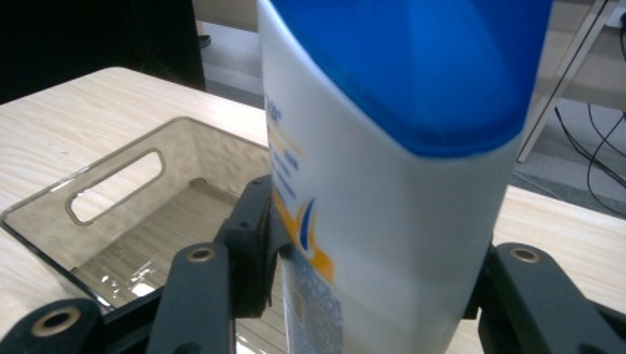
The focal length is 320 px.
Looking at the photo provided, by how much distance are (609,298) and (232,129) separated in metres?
0.411

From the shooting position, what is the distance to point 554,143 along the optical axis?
1.506m

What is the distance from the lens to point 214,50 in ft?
7.615

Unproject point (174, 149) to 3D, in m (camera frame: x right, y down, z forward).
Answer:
(-0.129, -0.025, 0.301)

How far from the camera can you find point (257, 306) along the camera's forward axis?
73 millimetres

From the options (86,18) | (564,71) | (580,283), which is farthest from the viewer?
(564,71)

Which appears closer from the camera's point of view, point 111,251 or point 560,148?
point 111,251

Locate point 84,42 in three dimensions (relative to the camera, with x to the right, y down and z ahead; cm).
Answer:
(-74.6, -44.2, 104.3)

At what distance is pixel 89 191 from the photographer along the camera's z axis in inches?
12.93

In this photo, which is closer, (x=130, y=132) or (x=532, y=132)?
(x=130, y=132)

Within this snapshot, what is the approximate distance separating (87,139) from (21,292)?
0.696 ft

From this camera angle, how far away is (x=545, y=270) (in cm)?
6.3

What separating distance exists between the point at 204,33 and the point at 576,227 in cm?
275.7

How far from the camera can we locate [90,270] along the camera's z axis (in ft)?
0.846

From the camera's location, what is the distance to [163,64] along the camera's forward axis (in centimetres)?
130.6

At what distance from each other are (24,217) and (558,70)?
1473mm

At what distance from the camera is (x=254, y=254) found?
0.071 meters

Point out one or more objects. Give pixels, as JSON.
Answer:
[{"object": "close bottle", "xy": [399, 148]}]
